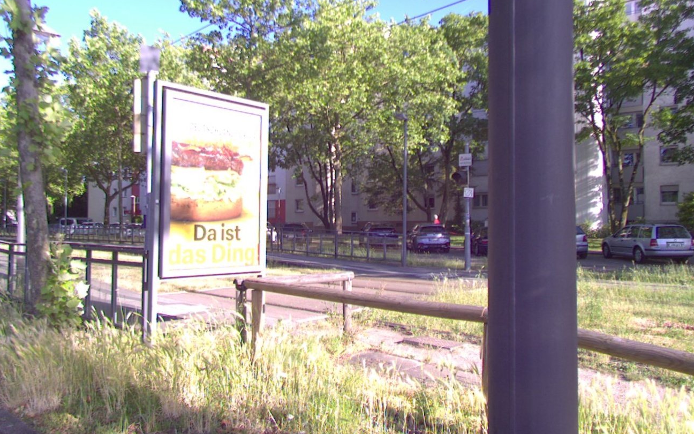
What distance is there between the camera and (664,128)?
106ft

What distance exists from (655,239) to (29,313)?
19.6 m

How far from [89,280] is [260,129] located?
2.70 m

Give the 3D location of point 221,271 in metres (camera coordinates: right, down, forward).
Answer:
(-1.36, 0.57, 5.76)

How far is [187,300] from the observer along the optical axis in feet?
30.9

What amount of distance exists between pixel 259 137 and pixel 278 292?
513cm

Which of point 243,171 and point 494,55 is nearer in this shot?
point 494,55

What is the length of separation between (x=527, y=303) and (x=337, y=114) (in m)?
23.6

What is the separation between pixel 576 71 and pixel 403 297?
323 inches

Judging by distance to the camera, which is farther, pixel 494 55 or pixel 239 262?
pixel 239 262

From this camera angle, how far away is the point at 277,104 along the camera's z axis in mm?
26288

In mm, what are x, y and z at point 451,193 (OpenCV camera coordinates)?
(8637, -1893, 44347)

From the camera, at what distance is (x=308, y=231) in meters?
19.3

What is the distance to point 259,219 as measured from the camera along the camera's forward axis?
621 centimetres

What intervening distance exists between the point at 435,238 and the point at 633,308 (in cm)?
1744

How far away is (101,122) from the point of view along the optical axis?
33018 millimetres

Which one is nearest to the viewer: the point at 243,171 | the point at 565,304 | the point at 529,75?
the point at 529,75

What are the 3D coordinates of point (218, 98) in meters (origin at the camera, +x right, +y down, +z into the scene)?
(-1.40, -1.24, 5.77)

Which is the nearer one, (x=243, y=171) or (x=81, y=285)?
(x=81, y=285)

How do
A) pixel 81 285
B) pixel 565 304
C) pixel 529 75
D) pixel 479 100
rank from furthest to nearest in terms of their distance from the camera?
pixel 479 100
pixel 565 304
pixel 81 285
pixel 529 75

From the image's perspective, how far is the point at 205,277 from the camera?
5700 millimetres

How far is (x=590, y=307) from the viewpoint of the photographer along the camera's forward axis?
26.0 feet

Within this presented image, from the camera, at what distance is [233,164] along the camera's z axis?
19.6 feet
